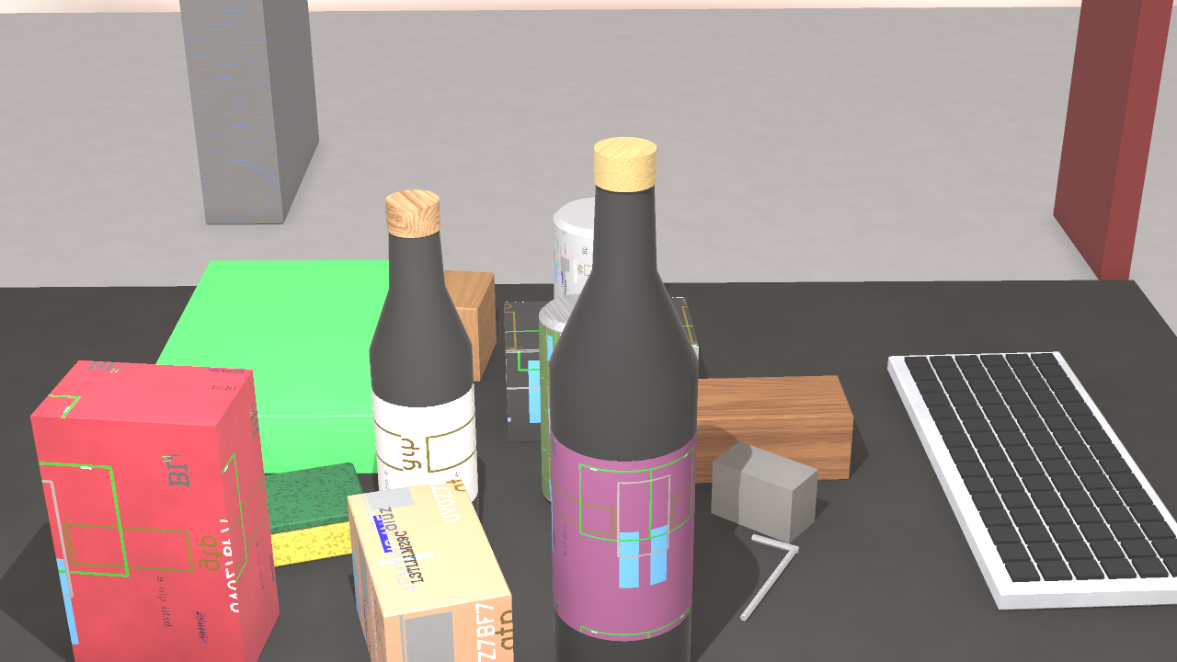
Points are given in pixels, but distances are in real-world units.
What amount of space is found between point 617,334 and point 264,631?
0.944 feet

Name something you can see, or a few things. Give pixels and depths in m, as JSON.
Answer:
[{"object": "bottle", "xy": [623, 438], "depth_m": 0.784}]

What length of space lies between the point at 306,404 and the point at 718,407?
0.274 m

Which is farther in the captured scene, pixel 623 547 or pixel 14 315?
pixel 14 315

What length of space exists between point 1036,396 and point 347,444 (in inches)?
19.00

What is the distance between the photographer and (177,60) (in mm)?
4962

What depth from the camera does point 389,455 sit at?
3.067 feet

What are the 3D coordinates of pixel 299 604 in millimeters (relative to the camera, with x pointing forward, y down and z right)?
(936, 161, -170)

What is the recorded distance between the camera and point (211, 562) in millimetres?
839

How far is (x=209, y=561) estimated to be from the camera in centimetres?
83.9

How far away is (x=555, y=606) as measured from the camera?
33.93 inches

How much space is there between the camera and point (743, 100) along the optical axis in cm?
457.8

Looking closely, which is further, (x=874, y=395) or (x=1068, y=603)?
(x=874, y=395)

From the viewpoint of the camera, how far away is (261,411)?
3.454ft

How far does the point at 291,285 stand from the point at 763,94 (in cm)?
353.9

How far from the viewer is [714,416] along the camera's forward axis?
3.393 feet

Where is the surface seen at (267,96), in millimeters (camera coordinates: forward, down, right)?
(3615, -534, -730)

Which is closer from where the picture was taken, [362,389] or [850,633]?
[850,633]
